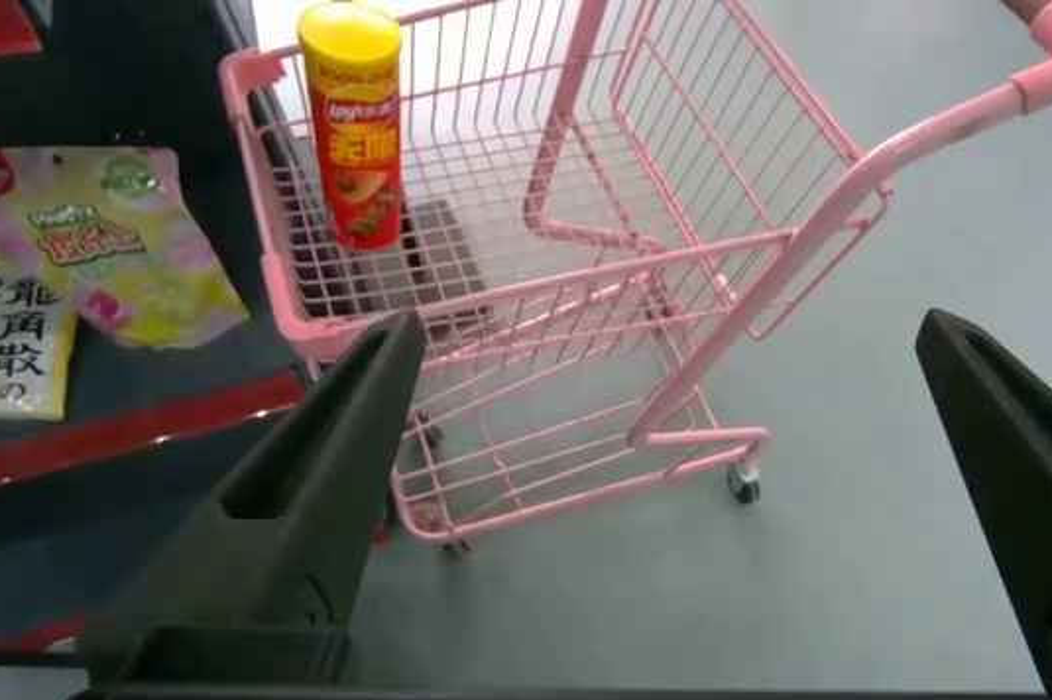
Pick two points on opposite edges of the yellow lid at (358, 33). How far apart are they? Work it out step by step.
Actual size ≈ 6.7 cm
Edges: (297, 33), (400, 33)
Size in the image = 400 - 297 = 103 px
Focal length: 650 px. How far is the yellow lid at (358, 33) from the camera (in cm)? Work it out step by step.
Depth = focal length × actual size / size in the image = 650 × 6.7 / 103 = 42.3 cm
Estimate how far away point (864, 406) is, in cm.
129.1
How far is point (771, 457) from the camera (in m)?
1.208
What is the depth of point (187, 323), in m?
0.625
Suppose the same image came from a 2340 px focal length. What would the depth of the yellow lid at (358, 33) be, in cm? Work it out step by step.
Depth = focal length × actual size / size in the image = 2340 × 6.7 / 103 = 152.2 cm
